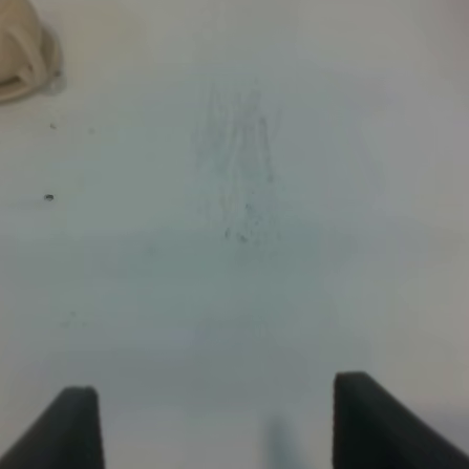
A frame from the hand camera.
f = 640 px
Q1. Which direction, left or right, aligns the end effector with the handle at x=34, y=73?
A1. left

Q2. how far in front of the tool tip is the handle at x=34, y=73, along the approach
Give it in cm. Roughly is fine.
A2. 42

